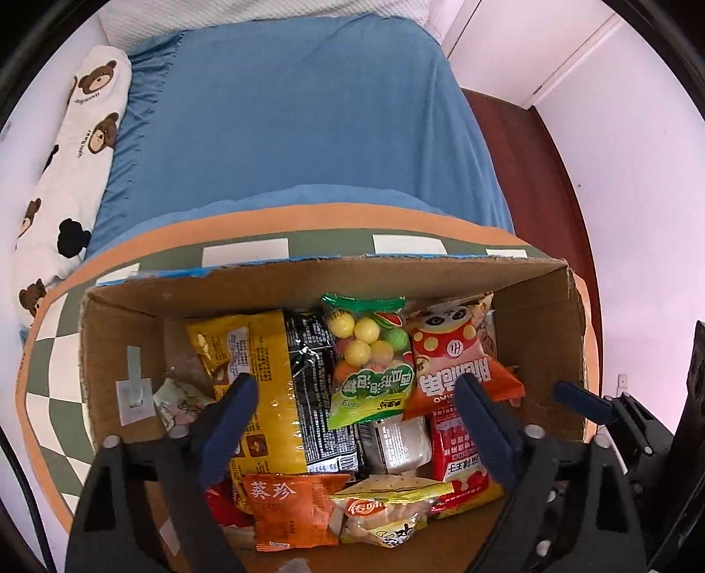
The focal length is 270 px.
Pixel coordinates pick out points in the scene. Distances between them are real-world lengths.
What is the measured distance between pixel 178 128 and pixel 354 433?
832 mm

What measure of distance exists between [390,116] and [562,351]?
70.2cm

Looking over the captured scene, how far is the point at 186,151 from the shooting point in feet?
1.755

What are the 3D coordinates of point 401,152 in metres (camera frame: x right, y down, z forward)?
(0.122, -0.366, 0.610)

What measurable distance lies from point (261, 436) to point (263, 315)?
0.083 m

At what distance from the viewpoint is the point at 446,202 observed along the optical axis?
0.600 meters

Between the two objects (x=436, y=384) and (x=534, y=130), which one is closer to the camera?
(x=436, y=384)

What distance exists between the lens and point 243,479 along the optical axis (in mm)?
149

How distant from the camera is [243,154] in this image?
22.04 inches

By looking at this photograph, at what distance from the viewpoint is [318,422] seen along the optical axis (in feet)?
0.556

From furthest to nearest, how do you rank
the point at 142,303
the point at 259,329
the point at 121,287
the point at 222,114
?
the point at 222,114 > the point at 259,329 > the point at 142,303 > the point at 121,287

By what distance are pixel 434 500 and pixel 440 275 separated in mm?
166

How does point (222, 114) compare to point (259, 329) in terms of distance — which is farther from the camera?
point (222, 114)

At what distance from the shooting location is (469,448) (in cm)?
19.0

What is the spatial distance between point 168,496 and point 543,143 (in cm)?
222.4

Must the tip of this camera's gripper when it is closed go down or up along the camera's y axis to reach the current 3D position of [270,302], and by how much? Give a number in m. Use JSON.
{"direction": "up", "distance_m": 0.032}

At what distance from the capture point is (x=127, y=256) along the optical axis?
0.209m

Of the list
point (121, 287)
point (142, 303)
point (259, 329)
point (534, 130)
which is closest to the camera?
point (121, 287)

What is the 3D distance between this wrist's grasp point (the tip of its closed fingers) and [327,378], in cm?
5.3

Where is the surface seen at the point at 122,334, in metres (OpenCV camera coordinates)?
(-0.148, 0.023, 0.126)

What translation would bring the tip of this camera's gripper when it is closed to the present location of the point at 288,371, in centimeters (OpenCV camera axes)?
(-4.2, 1.3, 3.7)

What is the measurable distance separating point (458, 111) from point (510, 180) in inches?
32.39

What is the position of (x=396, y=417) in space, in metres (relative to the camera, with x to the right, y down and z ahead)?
(0.032, 0.090, 0.189)

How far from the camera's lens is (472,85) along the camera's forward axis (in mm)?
1227

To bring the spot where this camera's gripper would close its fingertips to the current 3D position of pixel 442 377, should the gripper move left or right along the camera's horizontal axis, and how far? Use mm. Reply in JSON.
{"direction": "right", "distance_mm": 57}

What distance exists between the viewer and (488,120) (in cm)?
126.7

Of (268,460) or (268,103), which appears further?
(268,103)
